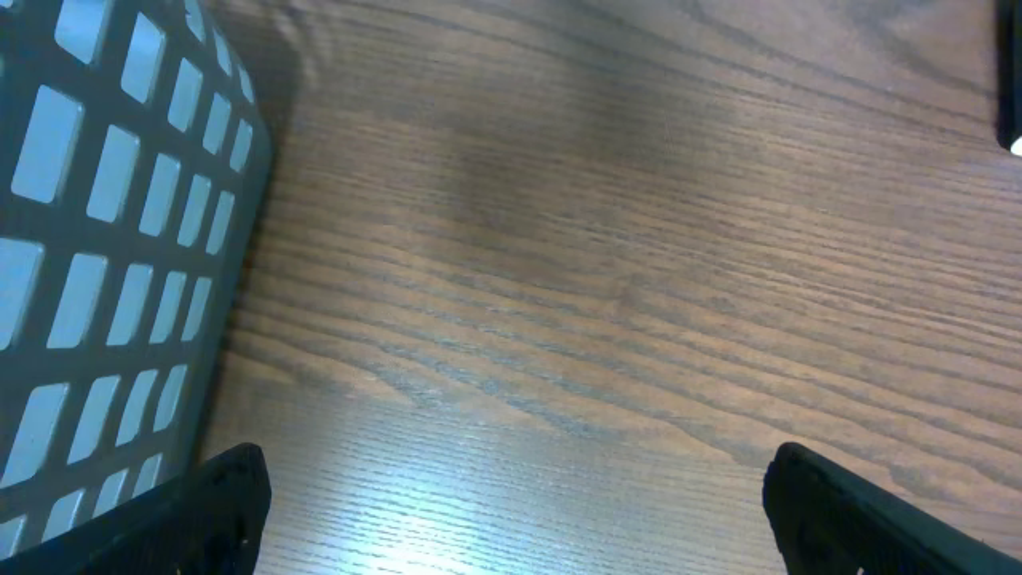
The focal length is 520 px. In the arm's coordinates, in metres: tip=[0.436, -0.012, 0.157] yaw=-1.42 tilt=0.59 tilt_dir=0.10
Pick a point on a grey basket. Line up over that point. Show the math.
Grey basket: pixel (136, 138)
Where the gripper would land: (501, 400)
Gap right in the picture: about -0.108 m
Gap up in the picture: about 0.083 m
Picture right, in the arm's axes = (cos(yaw), sin(yaw)) = (cos(-1.42), sin(-1.42)) = (0.150, -0.989)
Picture up, in the arm's axes = (-sin(yaw), cos(yaw)) = (0.989, 0.150)
Move = gap right * picture right + gap up * picture up = -0.108 * (0.150, -0.989) + 0.083 * (0.989, 0.150) = (0.066, 0.119) m
Goal = tip + move = (0.436, -0.012) + (0.066, 0.119) = (0.502, 0.107) m
Length of the move = sqrt(0.066^2 + 0.119^2) = 0.136 m
Lined up already (within 0.02 m)? 0.136 >= 0.02, so no
